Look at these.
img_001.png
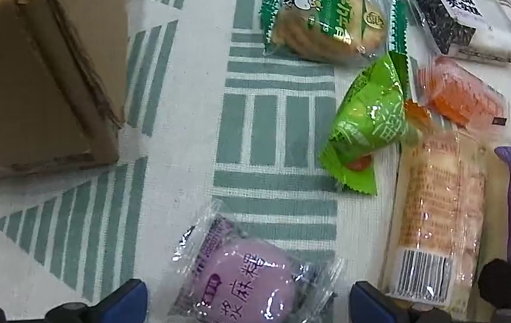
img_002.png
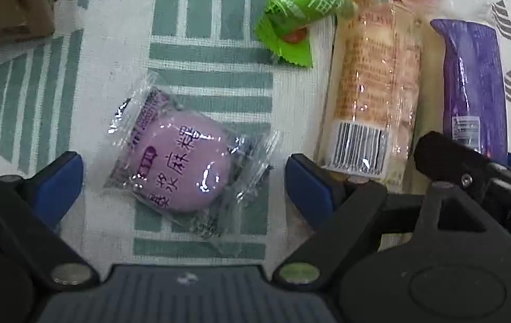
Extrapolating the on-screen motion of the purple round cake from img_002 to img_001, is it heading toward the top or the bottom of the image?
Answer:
the bottom
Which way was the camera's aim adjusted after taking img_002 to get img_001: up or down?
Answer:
up
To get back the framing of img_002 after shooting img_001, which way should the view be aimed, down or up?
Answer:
down
